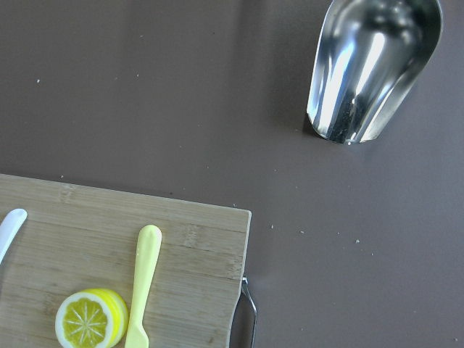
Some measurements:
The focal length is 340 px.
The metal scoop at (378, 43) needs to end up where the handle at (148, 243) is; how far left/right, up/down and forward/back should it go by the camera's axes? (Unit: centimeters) Left 21.2 centimetres, down 18.5 centimetres and forward 1.0 centimetres
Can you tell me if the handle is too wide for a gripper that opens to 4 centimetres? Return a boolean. False
